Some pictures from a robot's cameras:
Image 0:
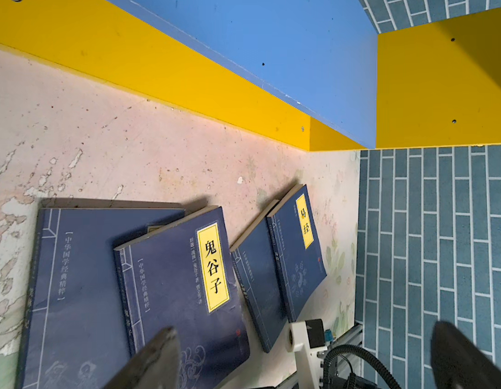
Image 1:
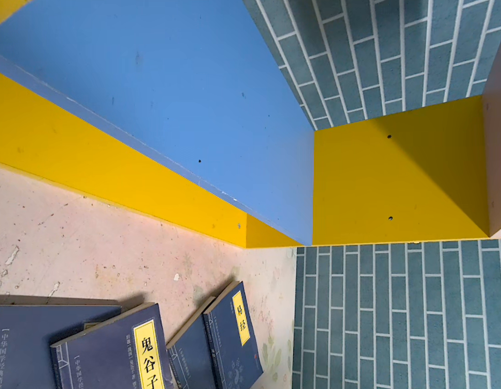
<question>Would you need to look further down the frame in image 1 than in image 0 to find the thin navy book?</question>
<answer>yes</answer>
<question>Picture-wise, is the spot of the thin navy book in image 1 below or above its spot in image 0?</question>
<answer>below</answer>
